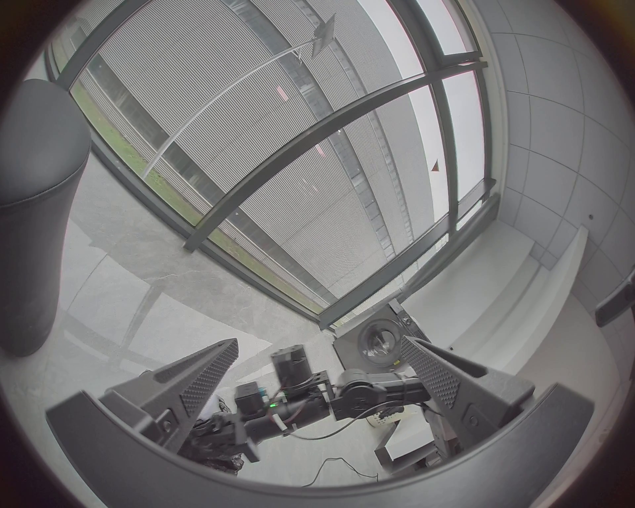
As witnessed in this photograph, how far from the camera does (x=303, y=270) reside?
4.579 ft

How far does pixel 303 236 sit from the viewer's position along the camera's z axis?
1207 mm

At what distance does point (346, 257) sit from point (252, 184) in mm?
983

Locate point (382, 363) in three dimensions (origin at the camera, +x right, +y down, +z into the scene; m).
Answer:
(0.598, 1.002, 1.339)

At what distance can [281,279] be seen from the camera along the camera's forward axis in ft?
4.481

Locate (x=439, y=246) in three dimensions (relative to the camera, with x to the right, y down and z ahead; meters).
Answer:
(1.502, -0.097, 1.832)

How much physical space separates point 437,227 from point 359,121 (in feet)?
4.846

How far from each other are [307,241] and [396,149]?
3.068 ft

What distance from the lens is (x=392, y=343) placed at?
1.426 metres

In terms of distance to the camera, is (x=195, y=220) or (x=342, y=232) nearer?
(x=195, y=220)

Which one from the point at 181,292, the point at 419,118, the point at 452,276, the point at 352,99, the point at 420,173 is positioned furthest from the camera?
the point at 452,276

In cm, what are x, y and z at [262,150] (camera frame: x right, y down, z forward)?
(-29.1, -54.9, 79.6)

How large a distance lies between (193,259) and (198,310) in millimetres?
321

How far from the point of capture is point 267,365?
77.1cm

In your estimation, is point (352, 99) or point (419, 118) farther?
point (419, 118)

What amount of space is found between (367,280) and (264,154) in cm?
152.2

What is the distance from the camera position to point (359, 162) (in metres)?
1.019

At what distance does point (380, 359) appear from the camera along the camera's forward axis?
4.508 ft

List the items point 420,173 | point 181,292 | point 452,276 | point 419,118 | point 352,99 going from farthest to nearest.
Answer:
point 452,276 > point 420,173 > point 419,118 > point 352,99 > point 181,292

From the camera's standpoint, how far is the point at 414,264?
5.948ft

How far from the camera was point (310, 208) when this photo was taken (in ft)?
3.600

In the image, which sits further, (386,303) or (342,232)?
(386,303)

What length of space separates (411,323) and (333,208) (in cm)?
125.2
